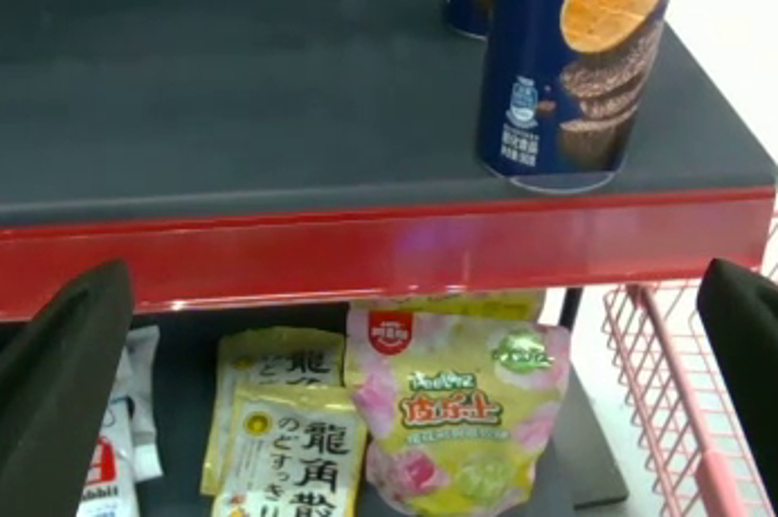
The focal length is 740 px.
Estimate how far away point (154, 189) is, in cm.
31.1
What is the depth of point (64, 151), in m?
0.34
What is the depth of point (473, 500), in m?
0.64
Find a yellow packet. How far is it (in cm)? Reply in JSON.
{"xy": [284, 504], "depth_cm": 65.3}
